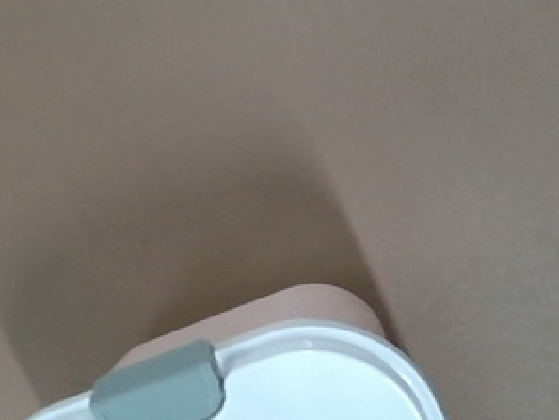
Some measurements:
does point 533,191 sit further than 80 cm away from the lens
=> No.
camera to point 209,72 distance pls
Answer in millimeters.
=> 462 mm.
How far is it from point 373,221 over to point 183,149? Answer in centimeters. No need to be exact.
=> 13 cm.
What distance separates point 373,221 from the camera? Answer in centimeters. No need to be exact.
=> 48 cm.
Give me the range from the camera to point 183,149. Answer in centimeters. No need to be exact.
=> 48 cm.
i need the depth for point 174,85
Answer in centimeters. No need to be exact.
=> 47 cm.
